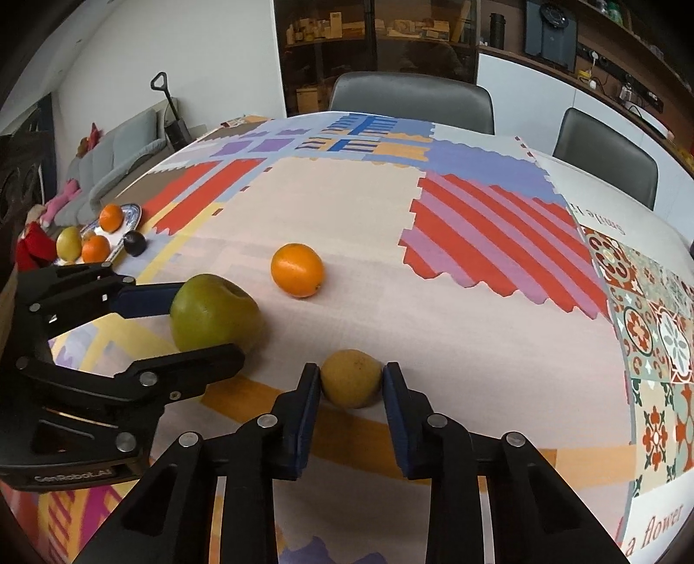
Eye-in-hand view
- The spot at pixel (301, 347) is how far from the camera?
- approximately 14.4 centimetres
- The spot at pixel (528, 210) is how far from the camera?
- approximately 22.9 centimetres
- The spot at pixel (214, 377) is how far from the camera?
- approximately 10.4 centimetres
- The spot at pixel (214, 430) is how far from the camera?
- approximately 11.3 centimetres
